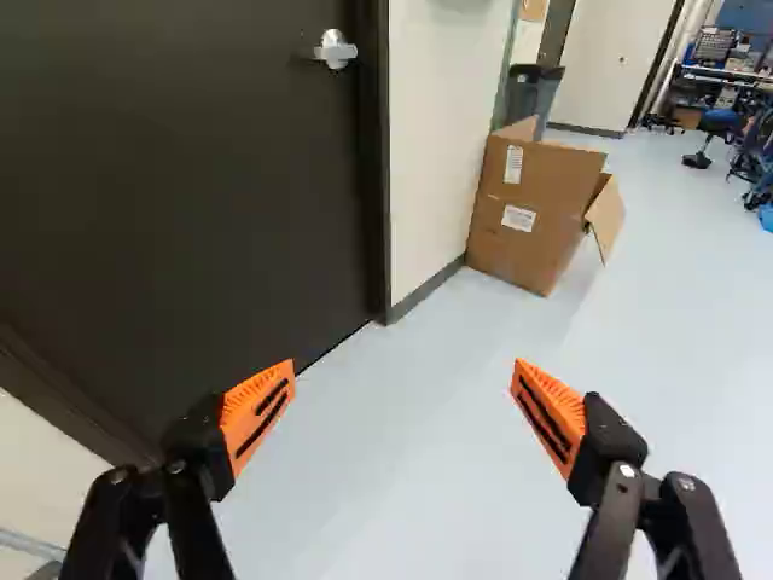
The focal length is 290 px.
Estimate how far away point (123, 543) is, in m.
0.086
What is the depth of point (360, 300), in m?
1.212
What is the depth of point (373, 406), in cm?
98.5
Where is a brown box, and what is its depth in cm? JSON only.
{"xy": [539, 210], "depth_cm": 130.6}
